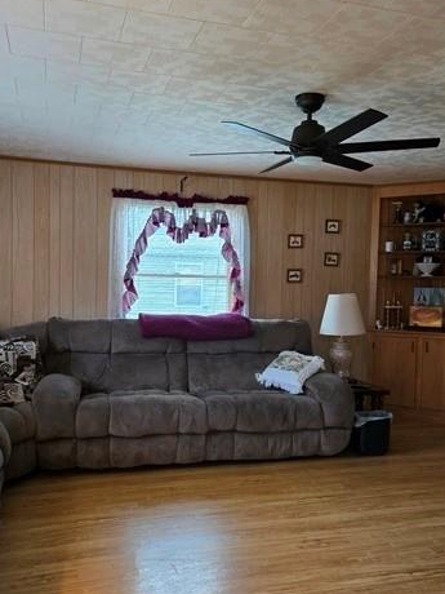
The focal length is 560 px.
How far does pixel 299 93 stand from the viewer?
321 cm

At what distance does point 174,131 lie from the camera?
4032mm

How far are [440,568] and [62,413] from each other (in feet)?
8.01

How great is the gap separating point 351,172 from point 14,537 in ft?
13.2

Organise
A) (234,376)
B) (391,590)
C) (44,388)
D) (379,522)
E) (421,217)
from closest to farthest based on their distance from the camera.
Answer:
(391,590)
(379,522)
(44,388)
(234,376)
(421,217)

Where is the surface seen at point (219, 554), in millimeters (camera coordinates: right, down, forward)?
(-13, 1254, 2658)

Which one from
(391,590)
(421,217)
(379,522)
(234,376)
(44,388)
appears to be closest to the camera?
(391,590)

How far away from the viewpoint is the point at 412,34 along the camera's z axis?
2436 millimetres

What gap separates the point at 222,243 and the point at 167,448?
225 cm

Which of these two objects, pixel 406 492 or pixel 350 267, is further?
pixel 350 267

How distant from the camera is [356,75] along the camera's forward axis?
9.57 feet

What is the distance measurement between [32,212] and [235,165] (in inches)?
72.5

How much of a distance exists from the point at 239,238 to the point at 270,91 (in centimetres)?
235

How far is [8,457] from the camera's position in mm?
3198

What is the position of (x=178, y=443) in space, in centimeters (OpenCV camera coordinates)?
(-31, 104, 391)

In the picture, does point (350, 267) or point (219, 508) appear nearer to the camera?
point (219, 508)

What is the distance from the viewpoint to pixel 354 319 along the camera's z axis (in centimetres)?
491

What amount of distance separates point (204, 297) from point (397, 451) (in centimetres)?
224

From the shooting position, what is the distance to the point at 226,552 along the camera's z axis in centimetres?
268

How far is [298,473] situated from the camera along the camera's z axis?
3888 mm

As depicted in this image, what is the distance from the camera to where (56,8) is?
7.41ft

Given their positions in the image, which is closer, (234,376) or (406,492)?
(406,492)

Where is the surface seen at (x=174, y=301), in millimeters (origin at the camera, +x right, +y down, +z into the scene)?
(-460, 46, 5358)
